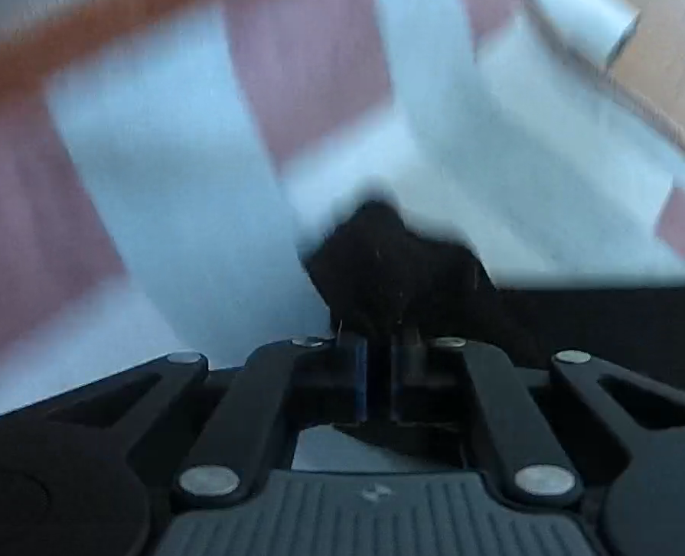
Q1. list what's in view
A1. A black two-finger gripper, a dark fabric-like item, pale and dusky red patterned cloth, and a whitish cylindrical thing at the top right.

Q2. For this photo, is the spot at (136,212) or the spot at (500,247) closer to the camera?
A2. spot at (136,212)

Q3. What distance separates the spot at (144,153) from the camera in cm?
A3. 15.1

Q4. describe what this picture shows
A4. A blurry wrist-camera view of a black gripper at a dark, fabric-like item, with pale and dusky red patterned cloth behind it.

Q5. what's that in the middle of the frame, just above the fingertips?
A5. dark, fabric-like item

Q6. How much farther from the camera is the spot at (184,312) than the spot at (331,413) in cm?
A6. 5.9

